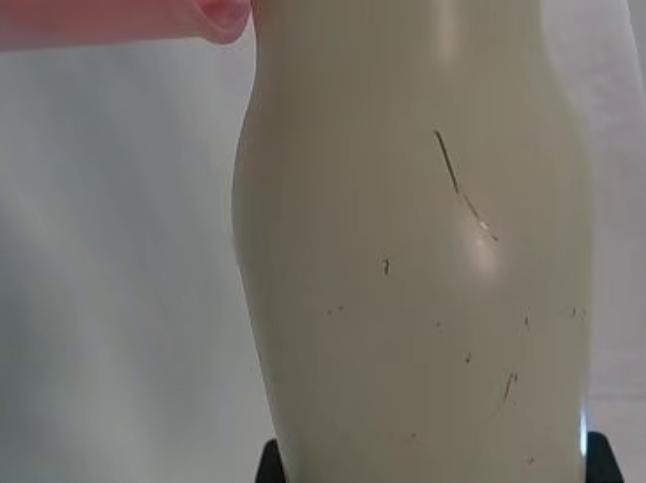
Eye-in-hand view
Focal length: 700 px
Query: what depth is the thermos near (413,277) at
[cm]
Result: 10.8 cm
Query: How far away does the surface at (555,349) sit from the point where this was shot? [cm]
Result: 11.8 cm
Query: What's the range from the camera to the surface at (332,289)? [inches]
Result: 4.5 in
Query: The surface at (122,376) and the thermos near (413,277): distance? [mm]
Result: 160 mm
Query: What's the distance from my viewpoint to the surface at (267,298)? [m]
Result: 0.121 m
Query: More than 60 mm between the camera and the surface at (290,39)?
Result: yes
